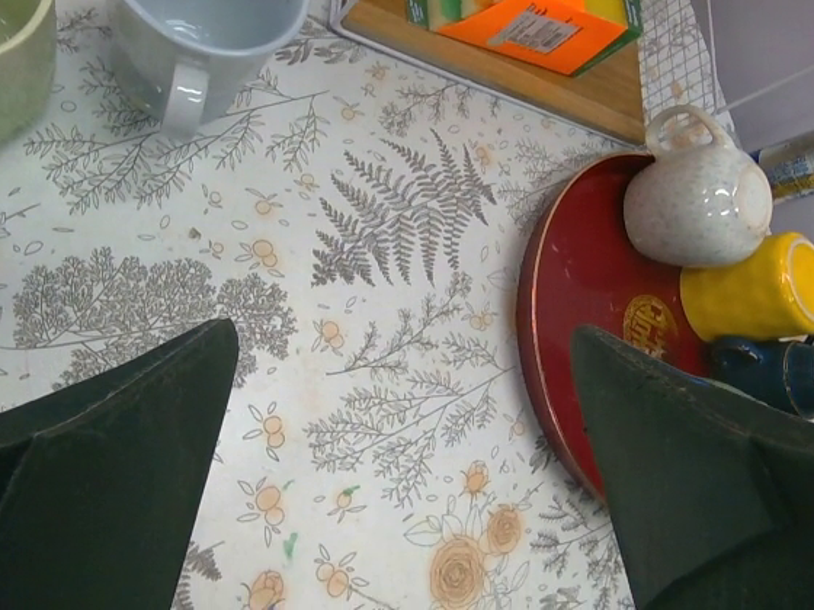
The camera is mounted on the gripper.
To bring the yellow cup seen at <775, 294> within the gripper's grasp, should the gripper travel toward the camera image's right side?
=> yes
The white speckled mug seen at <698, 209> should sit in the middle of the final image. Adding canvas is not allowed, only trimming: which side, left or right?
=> left
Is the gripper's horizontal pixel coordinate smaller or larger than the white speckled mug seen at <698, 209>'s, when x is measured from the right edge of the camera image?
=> larger
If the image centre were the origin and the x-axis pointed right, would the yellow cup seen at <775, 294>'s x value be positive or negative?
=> positive
